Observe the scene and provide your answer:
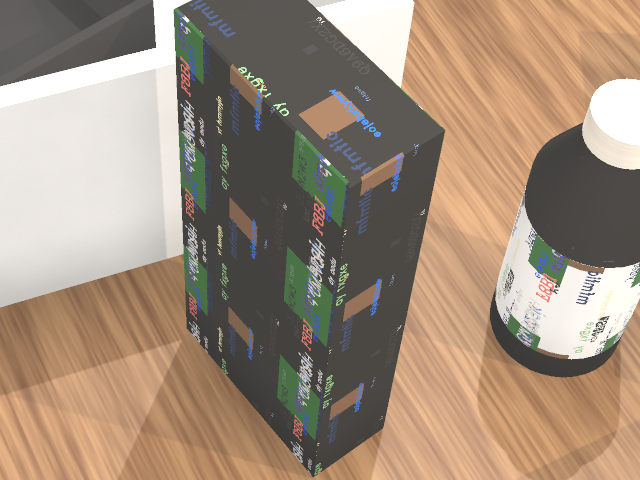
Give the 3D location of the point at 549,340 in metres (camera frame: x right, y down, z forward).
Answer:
(0.091, 0.040, 0.537)

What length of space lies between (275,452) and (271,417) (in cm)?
1.4

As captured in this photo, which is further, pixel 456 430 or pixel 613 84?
pixel 456 430

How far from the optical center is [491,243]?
1.952 ft

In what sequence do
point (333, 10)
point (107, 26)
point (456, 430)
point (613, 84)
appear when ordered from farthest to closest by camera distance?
point (107, 26) > point (456, 430) > point (333, 10) > point (613, 84)

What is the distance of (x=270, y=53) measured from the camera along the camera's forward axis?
1.314 ft

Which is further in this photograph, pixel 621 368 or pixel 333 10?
pixel 621 368

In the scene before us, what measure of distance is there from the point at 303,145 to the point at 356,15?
133 mm

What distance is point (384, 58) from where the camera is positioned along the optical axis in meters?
0.529

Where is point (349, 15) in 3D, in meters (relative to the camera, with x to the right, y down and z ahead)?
(0.011, -0.083, 0.503)

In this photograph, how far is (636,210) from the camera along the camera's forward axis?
476 mm

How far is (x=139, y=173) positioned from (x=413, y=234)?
14.4cm

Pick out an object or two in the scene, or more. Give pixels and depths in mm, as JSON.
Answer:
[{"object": "box", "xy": [298, 215], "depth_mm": 411}]

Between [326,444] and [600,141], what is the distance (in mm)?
151

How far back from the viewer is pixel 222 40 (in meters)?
0.402

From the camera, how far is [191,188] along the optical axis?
474 mm

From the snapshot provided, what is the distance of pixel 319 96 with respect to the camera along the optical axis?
392 millimetres

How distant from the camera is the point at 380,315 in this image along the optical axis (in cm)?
45.4
